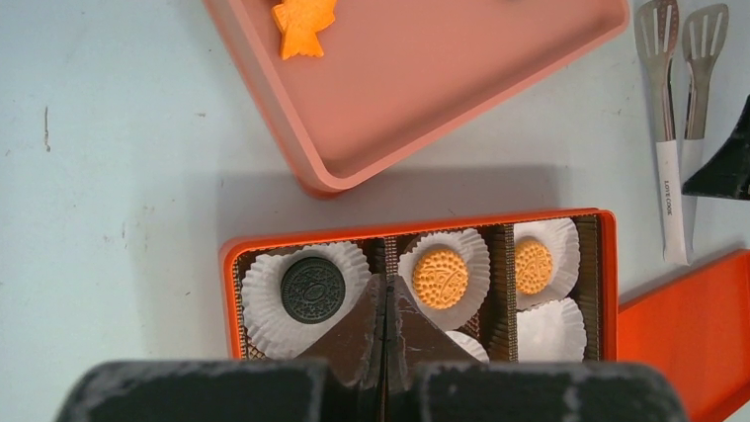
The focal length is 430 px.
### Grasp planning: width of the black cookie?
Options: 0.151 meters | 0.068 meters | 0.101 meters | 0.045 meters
0.045 meters

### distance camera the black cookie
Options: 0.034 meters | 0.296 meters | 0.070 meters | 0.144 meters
0.296 meters

